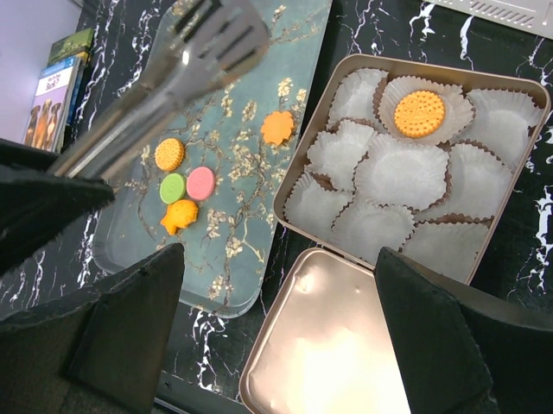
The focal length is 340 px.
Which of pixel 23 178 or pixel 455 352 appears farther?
pixel 23 178

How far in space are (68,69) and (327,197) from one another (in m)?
0.616

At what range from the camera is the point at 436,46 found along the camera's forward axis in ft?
1.154

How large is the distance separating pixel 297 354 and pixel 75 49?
725 mm

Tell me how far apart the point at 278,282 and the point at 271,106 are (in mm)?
217

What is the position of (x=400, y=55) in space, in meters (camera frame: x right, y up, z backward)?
(0.132, 0.171, -0.368)

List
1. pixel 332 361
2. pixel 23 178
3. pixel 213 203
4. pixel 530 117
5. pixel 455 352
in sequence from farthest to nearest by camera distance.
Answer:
pixel 213 203 → pixel 332 361 → pixel 530 117 → pixel 23 178 → pixel 455 352

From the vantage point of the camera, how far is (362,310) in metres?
0.328

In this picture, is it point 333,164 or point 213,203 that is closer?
point 333,164

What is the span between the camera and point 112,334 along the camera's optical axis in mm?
87

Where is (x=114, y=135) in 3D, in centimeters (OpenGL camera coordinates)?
(-10.1, 4.6, -20.5)

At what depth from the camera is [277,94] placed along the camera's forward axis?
0.426 metres

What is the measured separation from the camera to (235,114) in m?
0.449

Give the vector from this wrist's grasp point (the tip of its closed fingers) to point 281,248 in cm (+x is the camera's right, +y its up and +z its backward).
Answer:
(0.3, -2.4, -23.4)

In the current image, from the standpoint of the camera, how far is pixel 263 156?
1.359 ft

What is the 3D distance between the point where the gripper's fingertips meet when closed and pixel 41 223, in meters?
0.138

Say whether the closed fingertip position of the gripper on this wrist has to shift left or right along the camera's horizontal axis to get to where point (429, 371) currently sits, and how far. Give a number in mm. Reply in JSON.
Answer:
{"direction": "right", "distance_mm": 44}

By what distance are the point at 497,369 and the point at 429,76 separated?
1.001 ft

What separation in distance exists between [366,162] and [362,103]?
69mm

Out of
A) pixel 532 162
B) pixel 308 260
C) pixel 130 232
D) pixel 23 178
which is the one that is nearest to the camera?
pixel 23 178

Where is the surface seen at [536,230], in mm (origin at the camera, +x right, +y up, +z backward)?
(213, -17, -278)

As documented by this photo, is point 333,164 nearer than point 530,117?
No

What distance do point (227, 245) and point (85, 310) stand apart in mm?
333

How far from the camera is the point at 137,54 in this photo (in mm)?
597

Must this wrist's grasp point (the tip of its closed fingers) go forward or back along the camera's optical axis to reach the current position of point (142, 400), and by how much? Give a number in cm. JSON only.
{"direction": "back", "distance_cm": 4.3}

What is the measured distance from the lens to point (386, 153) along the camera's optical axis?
0.328 m

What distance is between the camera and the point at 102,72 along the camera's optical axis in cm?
63.6
